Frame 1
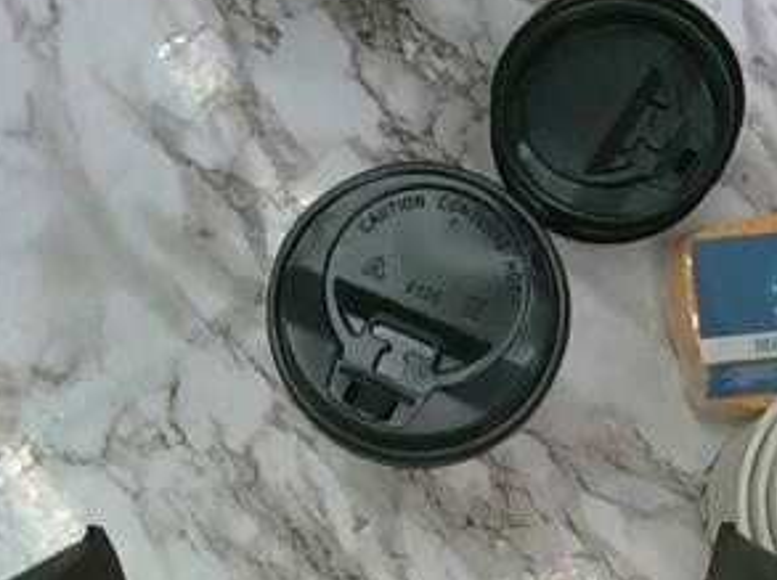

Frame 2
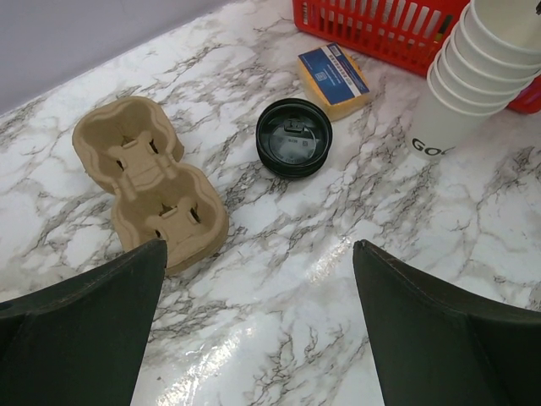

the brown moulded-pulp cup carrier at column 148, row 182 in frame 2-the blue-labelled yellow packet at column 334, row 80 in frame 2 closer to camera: the brown moulded-pulp cup carrier
